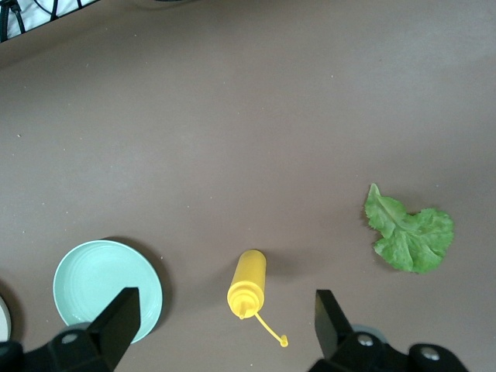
1. To tow the leaf at (x=415, y=242) closer to the centre of the photo, which side of it should the rope be tied to, left or right?
left
2. If motion from the yellow squeeze bottle at (x=245, y=294)'s position to the leaf at (x=415, y=242)'s position continued one more equal step, would it end up to the right or left of the leaf at (x=415, y=242)?
right
